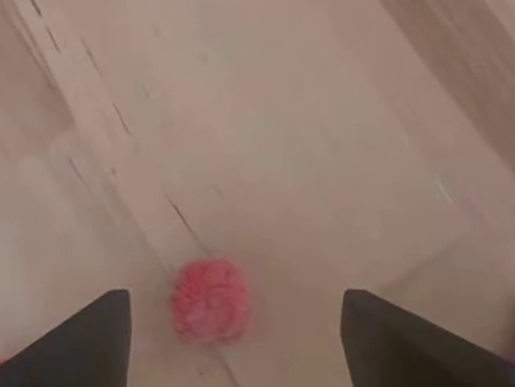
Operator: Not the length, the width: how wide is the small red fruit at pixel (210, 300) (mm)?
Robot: 26 mm
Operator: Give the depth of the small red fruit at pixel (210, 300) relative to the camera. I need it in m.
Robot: 0.176 m
